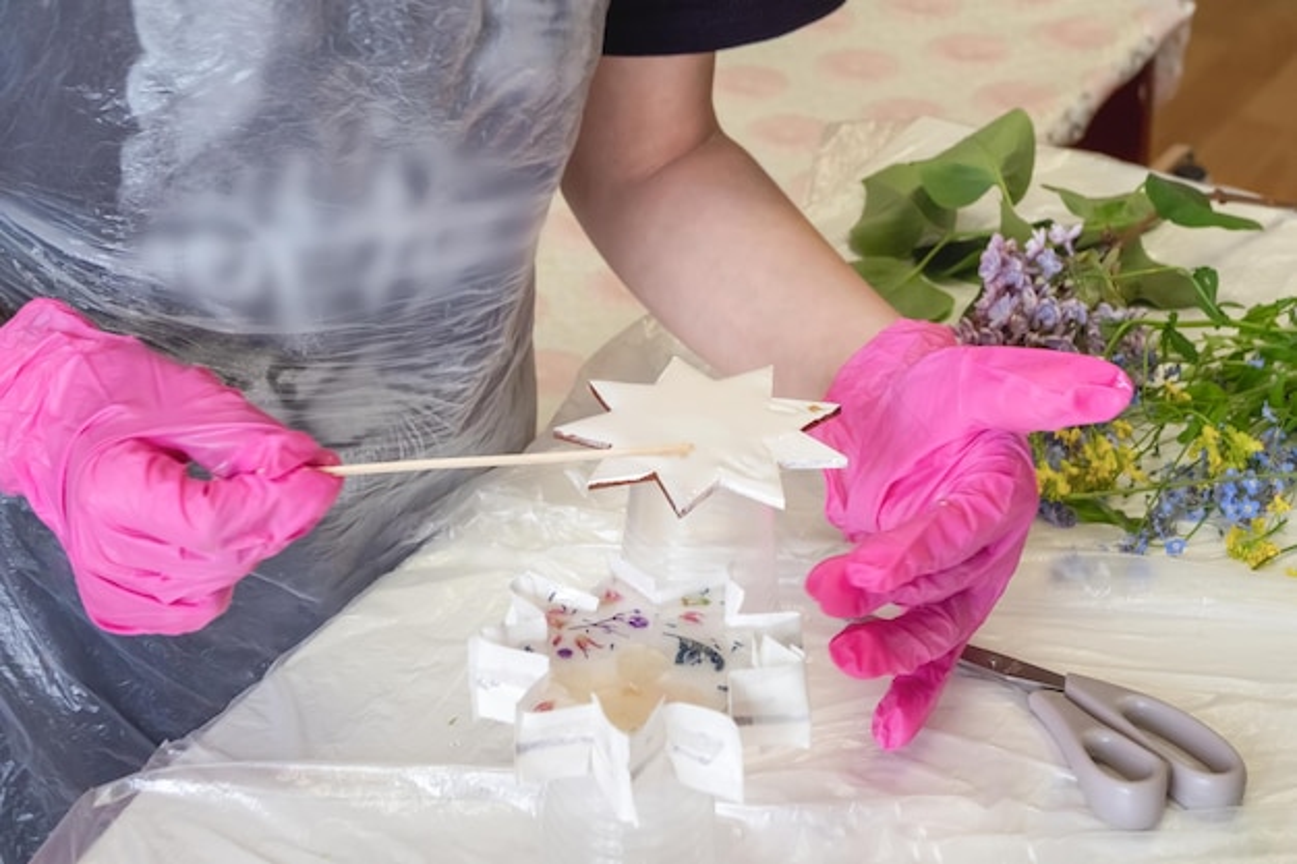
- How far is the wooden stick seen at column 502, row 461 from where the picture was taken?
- 834 mm
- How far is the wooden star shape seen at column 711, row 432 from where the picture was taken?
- 849 mm
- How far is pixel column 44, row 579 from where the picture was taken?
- 1007 mm
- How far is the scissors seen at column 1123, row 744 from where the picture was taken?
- 904 mm
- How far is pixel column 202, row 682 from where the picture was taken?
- 1041 mm
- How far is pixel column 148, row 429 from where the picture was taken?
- 884 mm
